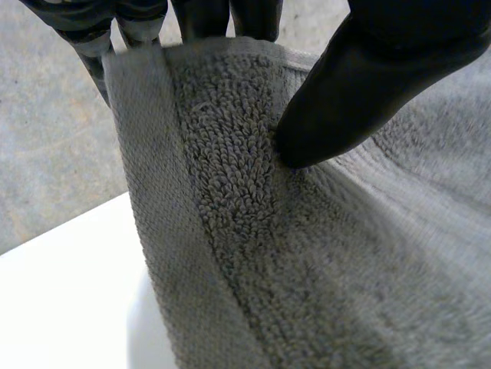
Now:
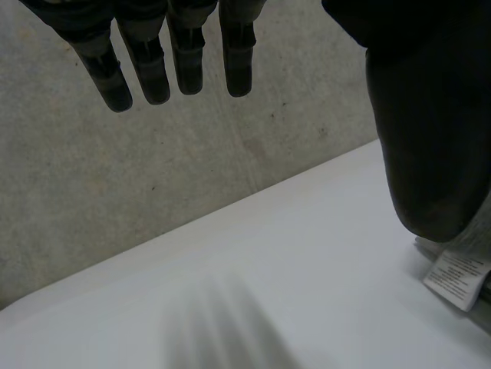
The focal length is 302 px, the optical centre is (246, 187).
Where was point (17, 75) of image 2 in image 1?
out of view
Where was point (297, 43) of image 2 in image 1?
out of view
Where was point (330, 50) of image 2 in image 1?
out of view
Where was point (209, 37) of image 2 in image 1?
out of view
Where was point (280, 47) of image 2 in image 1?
out of view
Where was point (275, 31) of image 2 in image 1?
out of view
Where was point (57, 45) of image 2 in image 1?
out of view
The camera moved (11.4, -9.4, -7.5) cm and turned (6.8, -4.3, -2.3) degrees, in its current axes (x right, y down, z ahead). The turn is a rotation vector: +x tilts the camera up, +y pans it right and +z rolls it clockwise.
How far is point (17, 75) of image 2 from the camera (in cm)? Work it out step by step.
Same point in image 1: out of view, so can't triangulate
Depth by eye ≈ 53.4 cm
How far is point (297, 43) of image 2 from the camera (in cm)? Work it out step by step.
Same point in image 1: out of view, so can't triangulate
Depth by eye ≈ 71.6 cm
